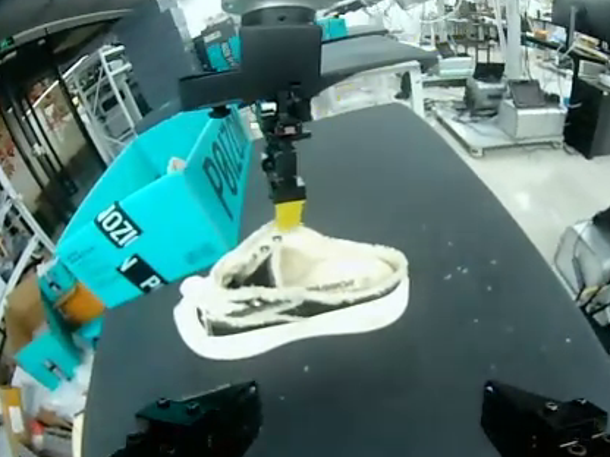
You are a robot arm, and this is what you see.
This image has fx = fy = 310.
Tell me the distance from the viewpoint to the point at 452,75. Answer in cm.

about 266.9 centimeters

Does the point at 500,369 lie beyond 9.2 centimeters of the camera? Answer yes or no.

yes

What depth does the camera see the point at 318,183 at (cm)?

about 51.7 centimeters

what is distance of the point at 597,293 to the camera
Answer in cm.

about 64.9 centimeters

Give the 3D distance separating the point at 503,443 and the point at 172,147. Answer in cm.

about 80.9 centimeters

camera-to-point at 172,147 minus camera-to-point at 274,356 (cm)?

about 40.7 centimeters

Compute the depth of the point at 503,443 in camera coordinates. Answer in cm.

about 6.4 centimeters

